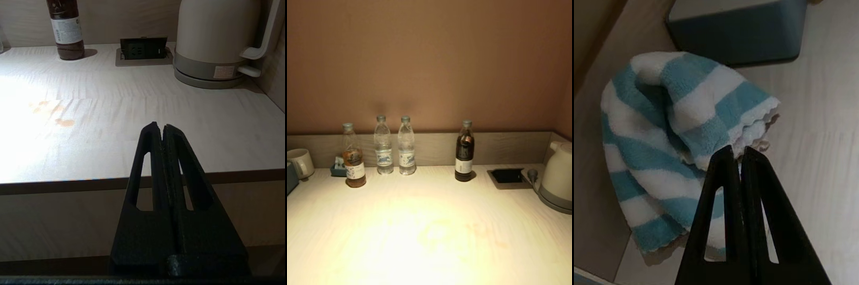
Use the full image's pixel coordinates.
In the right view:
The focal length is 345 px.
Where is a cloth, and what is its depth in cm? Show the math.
Position in the image: (674, 130)
Endpoints: (615, 192), (731, 68)
Apparent span = sqrt((731 - 615)**2 + (192 - 68)**2) = 170 px
Physical span ~ 17.6 cm
Depth = focal length * physical span / apparent span = 345 * 17.6 / 170 = 35.7 cm
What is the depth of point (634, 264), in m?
0.379
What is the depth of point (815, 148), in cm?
37.7
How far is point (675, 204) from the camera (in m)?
0.312
